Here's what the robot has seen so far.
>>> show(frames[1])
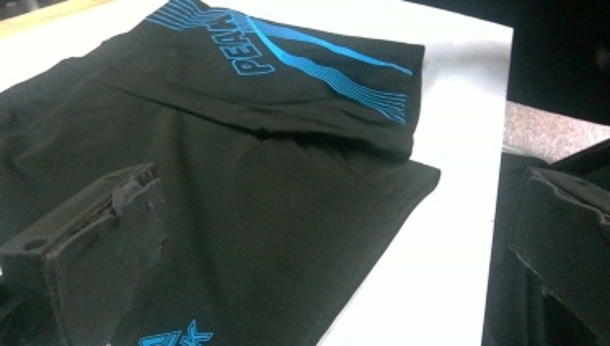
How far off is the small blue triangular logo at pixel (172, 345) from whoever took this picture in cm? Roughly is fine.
16
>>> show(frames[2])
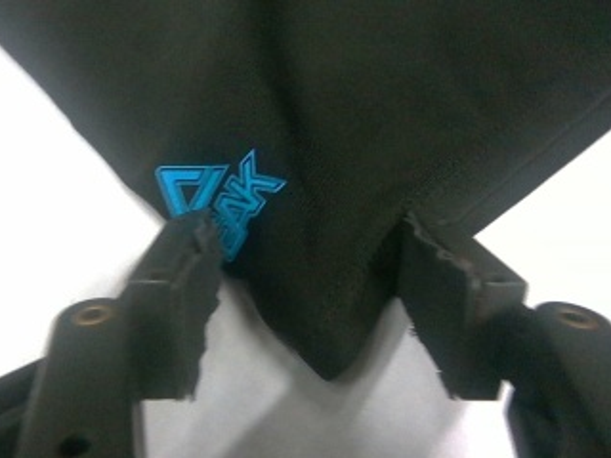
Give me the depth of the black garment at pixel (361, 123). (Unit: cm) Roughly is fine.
11
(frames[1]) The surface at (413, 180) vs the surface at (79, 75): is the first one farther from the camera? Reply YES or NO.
NO
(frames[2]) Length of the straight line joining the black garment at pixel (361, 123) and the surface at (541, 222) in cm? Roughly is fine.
6
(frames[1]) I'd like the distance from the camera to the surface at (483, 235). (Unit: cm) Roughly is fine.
23
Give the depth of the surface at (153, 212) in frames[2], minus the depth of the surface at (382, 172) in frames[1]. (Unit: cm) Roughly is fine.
-17
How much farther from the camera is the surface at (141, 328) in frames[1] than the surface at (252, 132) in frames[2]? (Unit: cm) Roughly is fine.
7
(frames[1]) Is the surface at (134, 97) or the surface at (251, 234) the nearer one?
surface at (251, 234)
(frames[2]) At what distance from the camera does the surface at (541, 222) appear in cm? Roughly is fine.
12
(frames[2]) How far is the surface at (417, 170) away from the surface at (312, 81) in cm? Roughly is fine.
4
